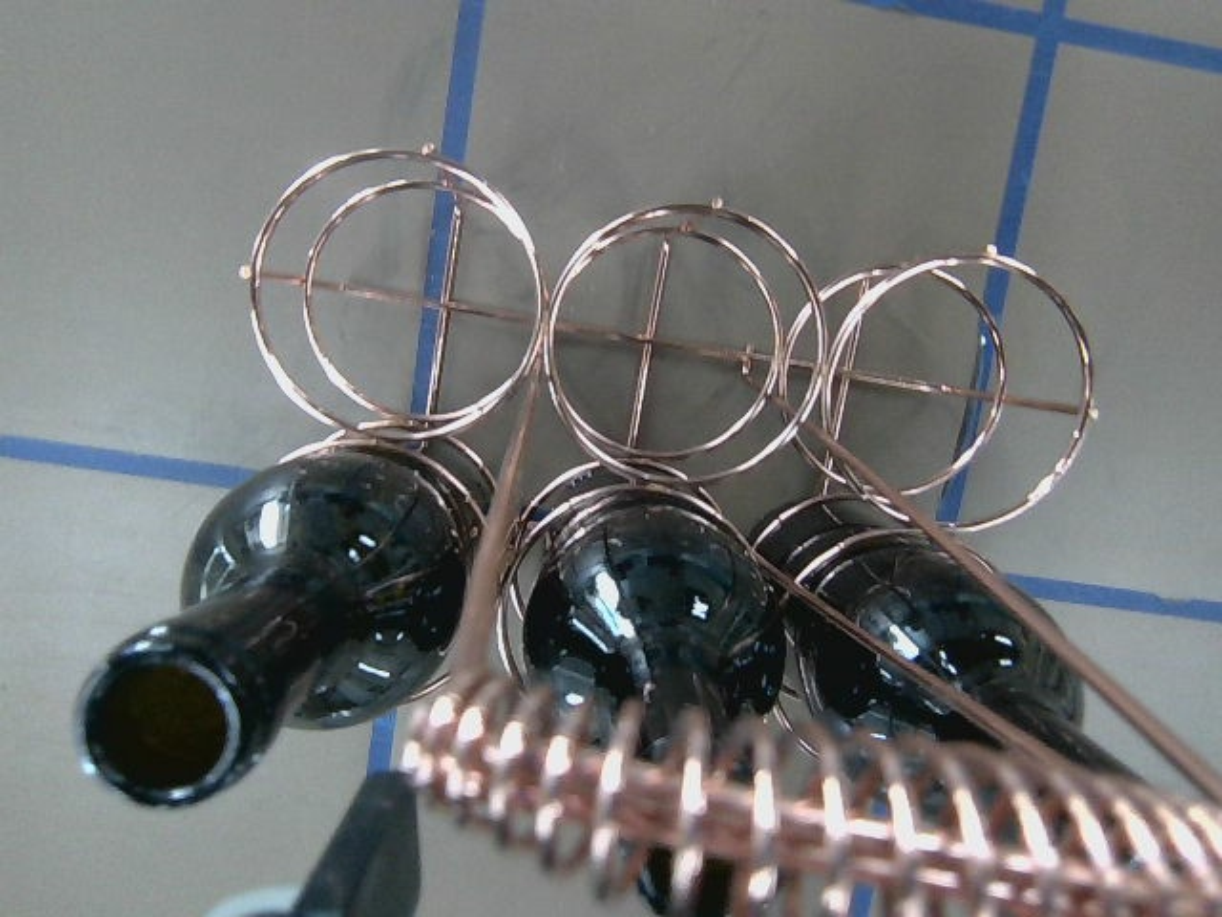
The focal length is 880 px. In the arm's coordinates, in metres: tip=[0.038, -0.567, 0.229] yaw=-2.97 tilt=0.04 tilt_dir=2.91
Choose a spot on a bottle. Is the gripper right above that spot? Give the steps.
Bottle: pixel (325, 574)
Going straight down, the gripper lands at: (682, 784)
Error right in the image ≈ -0.074 m
Error up in the image ≈ 0.032 m
Image right, in the arm's axes = (cos(yaw), sin(yaw)) = (cos(-2.97), sin(-2.97)) = (-0.985, -0.171)
Image up, in the arm's axes = (-sin(yaw), cos(yaw)) = (0.171, -0.985)
Move = error right · image right + error up · image up = -0.074 · (-0.985, -0.171) + 0.032 · (0.171, -0.985) = (0.078, -0.019) m
New position = tip + move = (0.038, -0.567) + (0.078, -0.019) = (0.116, -0.586) m
Distance to move = √(0.078² + (-0.019)²) = 0.080 m
Lined up (within 0.02 m)? 0.080 ≥ 0.02, so no
